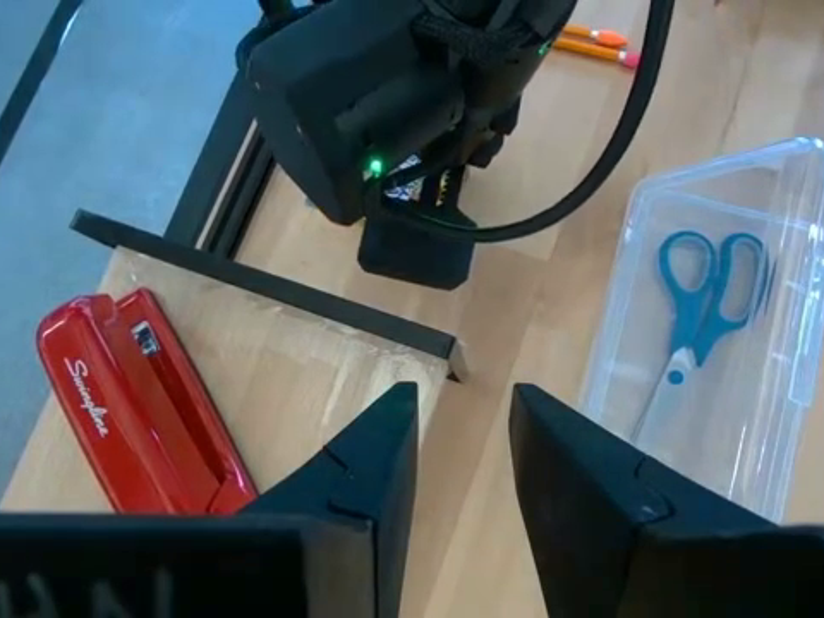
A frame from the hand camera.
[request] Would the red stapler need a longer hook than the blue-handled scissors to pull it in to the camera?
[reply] no
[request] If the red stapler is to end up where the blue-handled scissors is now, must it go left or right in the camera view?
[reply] right
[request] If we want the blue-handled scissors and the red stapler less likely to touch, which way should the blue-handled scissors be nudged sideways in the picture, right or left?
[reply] right
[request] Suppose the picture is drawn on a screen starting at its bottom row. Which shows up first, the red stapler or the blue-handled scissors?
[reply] the red stapler
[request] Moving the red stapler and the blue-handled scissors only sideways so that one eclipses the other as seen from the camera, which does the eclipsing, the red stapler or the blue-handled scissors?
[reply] the red stapler
